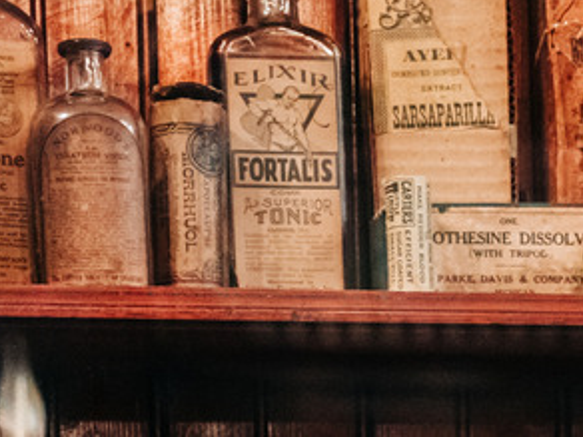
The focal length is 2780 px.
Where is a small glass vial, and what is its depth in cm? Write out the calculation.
Position in the image: (90, 178)
Edges: (80, 40), (96, 284)
Size in pixels = sqrt((96 - 80)^2 + (284 - 40)^2) = 245 px
Physical size ≈ 13.5 cm
Depth = focal length * physical size / size in pixels = 2780 * 13.5 / 245 = 153.2 cm
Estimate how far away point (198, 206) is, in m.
1.55
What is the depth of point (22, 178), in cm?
154.7
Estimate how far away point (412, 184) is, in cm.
156.6
